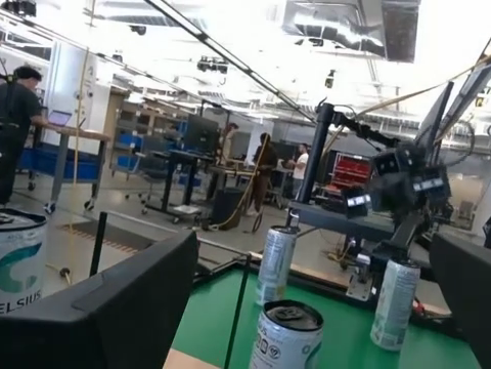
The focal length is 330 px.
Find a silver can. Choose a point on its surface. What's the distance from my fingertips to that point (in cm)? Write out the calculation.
Where the fingertips would meet: pixel (315, 246), depth ≈ 11.0 cm
Silver can: pixel (289, 323), depth ≈ 27.1 cm
Forward = object depth - fingertip depth = 27.1 - 11.0 = 16.1 cm
Right of the fingertips ≈ -0.6 cm
Down from the fingertips ≈ 9.1 cm
Total distance = √(forward² + right² + down²) = √(16.1² + (-0.6)² + 9.1²) = 18.5 cm
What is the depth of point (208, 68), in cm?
522.4
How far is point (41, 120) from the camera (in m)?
3.329
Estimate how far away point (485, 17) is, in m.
2.962
